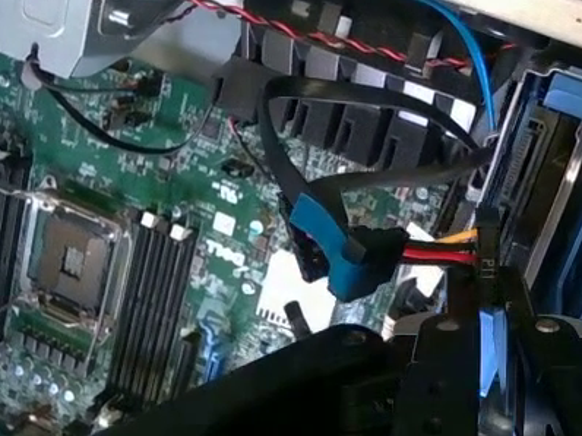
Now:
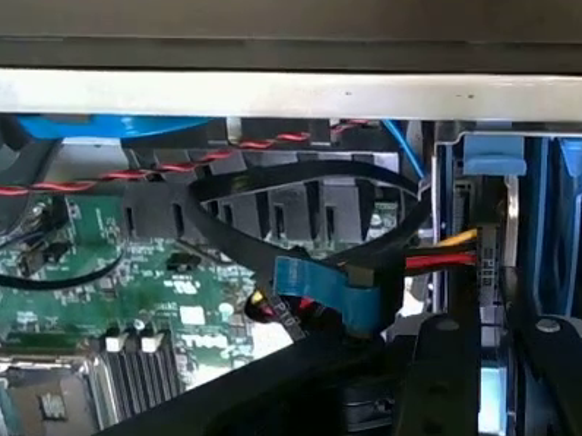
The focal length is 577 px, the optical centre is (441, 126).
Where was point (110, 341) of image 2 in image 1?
[147, 216]
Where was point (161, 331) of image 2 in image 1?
[192, 227]
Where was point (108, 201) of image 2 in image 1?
[198, 90]
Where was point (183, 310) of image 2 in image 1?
[218, 216]
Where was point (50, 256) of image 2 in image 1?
[131, 120]
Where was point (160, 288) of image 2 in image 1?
[207, 187]
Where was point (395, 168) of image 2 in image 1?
[466, 127]
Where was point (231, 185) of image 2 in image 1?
[316, 89]
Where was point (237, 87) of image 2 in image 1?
out of view
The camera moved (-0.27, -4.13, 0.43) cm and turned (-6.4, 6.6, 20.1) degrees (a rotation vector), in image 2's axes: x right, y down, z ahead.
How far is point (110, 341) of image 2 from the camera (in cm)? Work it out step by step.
In image 1: (147, 216)
Lens distortion: small
With the camera's turn undone = (147, 216) rotated by (6.4, -6.6, -20.1) degrees = (108, 267)
Shift in y = 267 − 341 = -74 px
Pixels from centre = 267 − 126 = 141 px
Depth = (focal length × move down − pixels from centre × move ahead) / shift = (577 × (-4.13) − 141 × 0.43) / (-74) = (-2383.01 − 60.63) / (-74) = -2443.64 / (-74) = 33.0 cm
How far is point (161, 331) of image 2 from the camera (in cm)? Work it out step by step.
In image 1: (192, 227)
Lens distortion: small
With the camera's turn undone = (192, 227) rotated by (6.4, -6.6, -20.1) degrees = (158, 260)
Shift in y = 260 − 331 = -71 px
Pixels from centre = 260 − 126 = 134 px
Depth = (focal length × move down − pixels from centre × move ahead) / shift = (577 × (-4.13) − 134 × 0.43) / (-71) = (-2383.01 − 57.62) / (-71) = -2440.63 / (-71) = 34.4 cm
